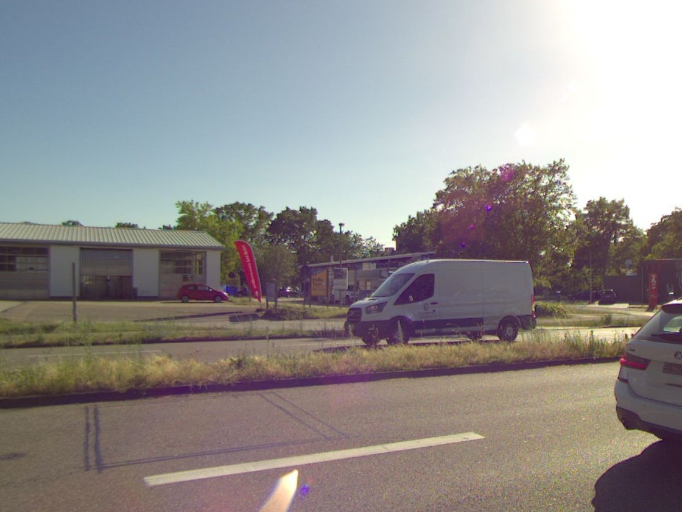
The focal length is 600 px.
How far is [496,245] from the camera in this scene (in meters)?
29.5

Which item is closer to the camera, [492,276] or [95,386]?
[95,386]

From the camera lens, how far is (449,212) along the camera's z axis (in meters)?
33.3

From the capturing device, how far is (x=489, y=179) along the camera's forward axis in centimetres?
3422

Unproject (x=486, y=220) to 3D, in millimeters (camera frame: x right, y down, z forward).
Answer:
(7511, -1783, 30314)

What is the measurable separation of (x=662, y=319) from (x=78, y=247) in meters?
54.9

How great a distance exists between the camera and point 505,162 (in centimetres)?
3338

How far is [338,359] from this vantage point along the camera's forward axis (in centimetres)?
948

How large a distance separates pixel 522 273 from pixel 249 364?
11.5 meters

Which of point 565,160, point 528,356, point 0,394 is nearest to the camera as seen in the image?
point 0,394

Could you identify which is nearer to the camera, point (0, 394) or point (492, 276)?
point (0, 394)

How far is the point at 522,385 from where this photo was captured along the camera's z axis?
816 cm

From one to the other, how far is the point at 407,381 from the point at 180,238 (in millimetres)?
51169

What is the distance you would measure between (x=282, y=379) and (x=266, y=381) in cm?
22

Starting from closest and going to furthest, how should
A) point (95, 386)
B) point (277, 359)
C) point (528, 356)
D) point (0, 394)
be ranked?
point (0, 394), point (95, 386), point (277, 359), point (528, 356)

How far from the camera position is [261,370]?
8925mm

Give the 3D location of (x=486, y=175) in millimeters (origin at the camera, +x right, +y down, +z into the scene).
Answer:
(8234, -4392, 33113)

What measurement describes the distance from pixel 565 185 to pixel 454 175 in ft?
21.0

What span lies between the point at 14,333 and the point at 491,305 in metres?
14.6

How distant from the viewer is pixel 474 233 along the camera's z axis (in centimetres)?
3035

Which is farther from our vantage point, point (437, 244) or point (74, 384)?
point (437, 244)

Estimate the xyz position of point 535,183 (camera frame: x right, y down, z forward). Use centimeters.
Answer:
(1036, -374, 3094)

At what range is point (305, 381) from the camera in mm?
8859
